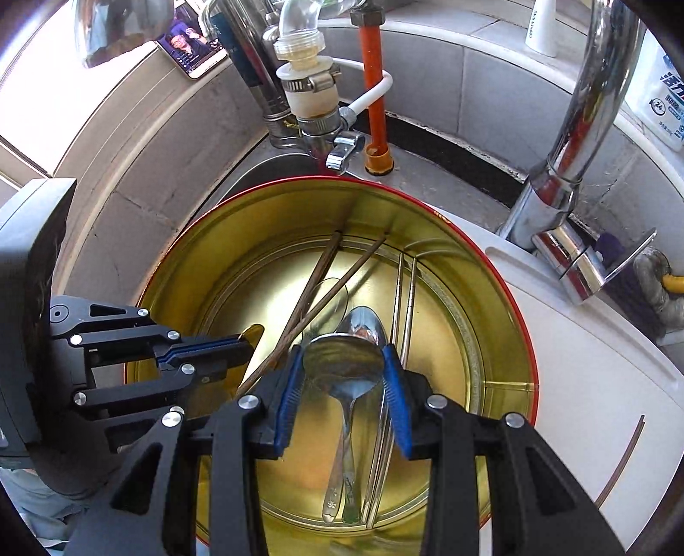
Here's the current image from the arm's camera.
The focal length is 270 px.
Q: farther from camera: point (553, 388) than point (529, 165)?
1: No
2: Yes
A: 1: No
Q: I'm trying to tell which is farther from the camera, point (545, 370) or point (479, 92).
1: point (479, 92)
2: point (545, 370)
A: 1: point (479, 92)
Q: Depth reading at point (342, 242)?
1: 0.13 m
2: 0.23 m
A: 2: 0.23 m
Q: Between point (187, 375) and point (323, 135), which is nearer the lens?
1: point (323, 135)
2: point (187, 375)
A: 2: point (187, 375)
Q: how far away is point (323, 135) from point (479, 92)
1: 0.52 m
2: 0.21 m
3: 0.33 m
A: 2: 0.21 m
Q: how far between point (342, 242) and point (553, 388)
1: 0.35 m
2: 0.55 m
3: 0.22 m
A: 3: 0.22 m
